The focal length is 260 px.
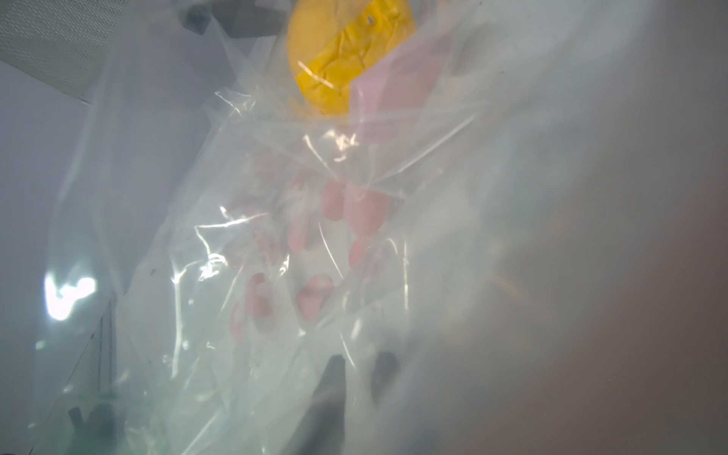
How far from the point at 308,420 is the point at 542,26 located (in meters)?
0.23

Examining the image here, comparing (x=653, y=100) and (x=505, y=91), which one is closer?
(x=653, y=100)

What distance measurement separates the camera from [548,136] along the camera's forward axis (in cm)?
9.5

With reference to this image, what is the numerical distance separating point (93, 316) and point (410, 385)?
0.57m

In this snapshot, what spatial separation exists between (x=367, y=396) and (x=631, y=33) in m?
0.17

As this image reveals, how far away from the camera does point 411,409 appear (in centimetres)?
10.1

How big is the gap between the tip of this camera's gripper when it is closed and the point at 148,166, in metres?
0.50

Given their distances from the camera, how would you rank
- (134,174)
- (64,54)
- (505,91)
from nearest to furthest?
(505,91) → (64,54) → (134,174)

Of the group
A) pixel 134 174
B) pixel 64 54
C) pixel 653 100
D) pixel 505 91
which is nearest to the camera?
pixel 653 100

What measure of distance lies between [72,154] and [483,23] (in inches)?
21.18

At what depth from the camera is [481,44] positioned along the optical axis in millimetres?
118

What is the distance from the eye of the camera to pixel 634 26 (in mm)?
89

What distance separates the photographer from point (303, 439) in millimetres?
155

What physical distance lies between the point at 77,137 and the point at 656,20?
0.58 m

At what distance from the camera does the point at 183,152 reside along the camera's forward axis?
44.0cm

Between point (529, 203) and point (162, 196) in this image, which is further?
point (162, 196)

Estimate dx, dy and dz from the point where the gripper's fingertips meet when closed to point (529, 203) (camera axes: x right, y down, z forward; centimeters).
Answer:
(6.2, -5.8, -0.1)

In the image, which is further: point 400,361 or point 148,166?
point 148,166

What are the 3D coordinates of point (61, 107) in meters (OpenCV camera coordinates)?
(-0.413, -0.152, 0.352)

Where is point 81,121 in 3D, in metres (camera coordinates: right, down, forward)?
(-0.400, -0.139, 0.366)

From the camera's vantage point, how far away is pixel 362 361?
13.2cm

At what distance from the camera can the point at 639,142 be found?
8.1 cm

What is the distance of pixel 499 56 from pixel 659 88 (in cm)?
5.5

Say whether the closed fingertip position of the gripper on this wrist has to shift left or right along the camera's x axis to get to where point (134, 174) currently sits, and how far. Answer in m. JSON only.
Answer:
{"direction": "left", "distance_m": 0.366}

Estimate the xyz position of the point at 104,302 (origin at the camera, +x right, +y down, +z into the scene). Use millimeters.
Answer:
(-434, 124, 433)

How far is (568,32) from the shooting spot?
0.332ft
